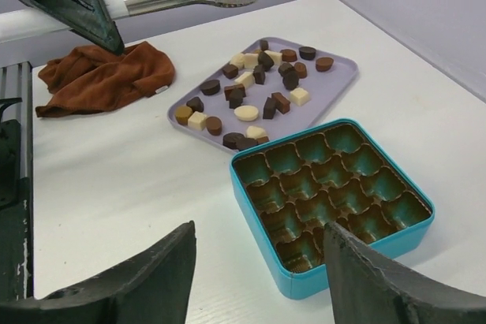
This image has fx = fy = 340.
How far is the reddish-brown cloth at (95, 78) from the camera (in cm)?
59.3
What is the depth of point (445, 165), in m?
0.476
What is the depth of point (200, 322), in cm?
35.8
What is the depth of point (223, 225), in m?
0.433
